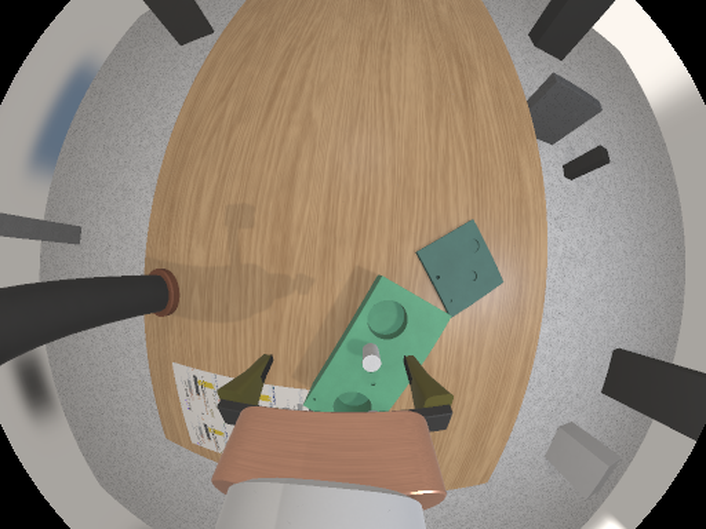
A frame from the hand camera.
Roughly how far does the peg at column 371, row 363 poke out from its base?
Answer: Roughly 4.1 cm
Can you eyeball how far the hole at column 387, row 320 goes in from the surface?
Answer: Roughly 2.3 cm
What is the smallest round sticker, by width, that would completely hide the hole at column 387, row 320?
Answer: Roughly 4.7 cm
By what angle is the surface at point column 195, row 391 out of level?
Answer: Roughly 0 degrees
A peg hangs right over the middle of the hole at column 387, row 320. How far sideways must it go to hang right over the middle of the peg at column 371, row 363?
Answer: Roughly 4.2 cm
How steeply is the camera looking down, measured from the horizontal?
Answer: Roughly 87 degrees
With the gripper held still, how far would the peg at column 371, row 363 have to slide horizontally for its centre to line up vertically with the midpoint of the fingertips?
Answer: Roughly 4.9 cm
